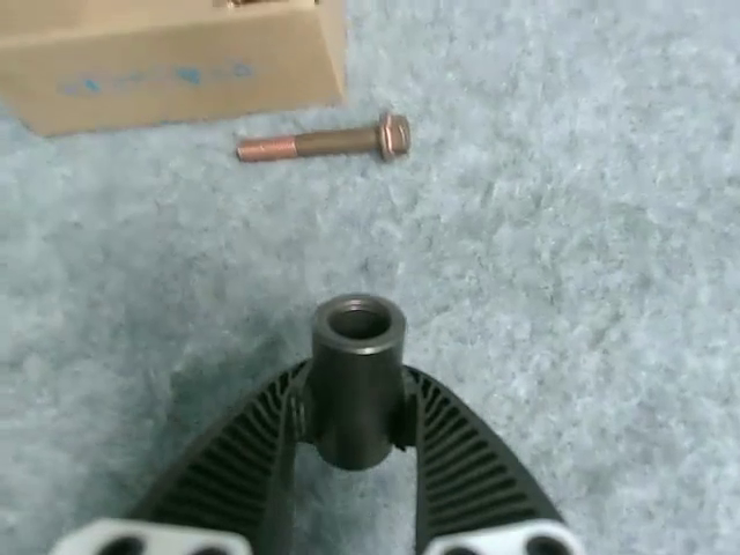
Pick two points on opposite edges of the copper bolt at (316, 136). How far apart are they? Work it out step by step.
Actual size ≈ 6.7 cm
Edges: (259, 137), (409, 136)
Size in the image = √((409 - 259)² + (137 - 136)²) = 150 px
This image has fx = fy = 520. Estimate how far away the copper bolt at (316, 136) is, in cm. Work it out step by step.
Distance from the camera = focal length × actual size / size in the image = 520 × 6.7 / 150 = 23.2 cm
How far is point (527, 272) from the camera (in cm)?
18.8
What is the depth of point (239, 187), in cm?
22.5
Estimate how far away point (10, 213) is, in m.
0.24
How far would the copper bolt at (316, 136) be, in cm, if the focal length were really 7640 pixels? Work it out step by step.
Distance from the camera = focal length × actual size / size in the image = 7640 × 6.7 / 150 = 341.3 cm
